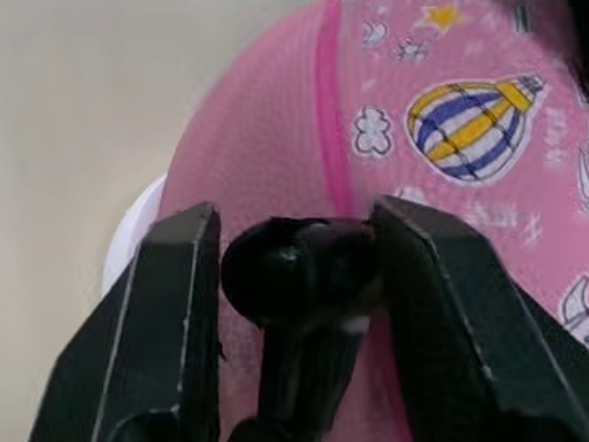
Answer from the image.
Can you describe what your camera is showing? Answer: Two dark gripper fingers are around a shiny black object with a rounded end, above a pink surface printed with cartoon pictures, with a pale surface beyond it.
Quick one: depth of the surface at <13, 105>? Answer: 23.1 cm
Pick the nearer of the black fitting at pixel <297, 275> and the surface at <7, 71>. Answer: the black fitting at pixel <297, 275>
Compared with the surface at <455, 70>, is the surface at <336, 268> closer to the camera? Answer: yes
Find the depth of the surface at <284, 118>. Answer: 11.4 cm
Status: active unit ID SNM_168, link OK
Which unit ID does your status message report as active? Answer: The active unit ID is SNM_168.
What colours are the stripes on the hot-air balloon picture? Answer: Yellow, blue and white
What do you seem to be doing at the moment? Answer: Gripping a dark, rounded object
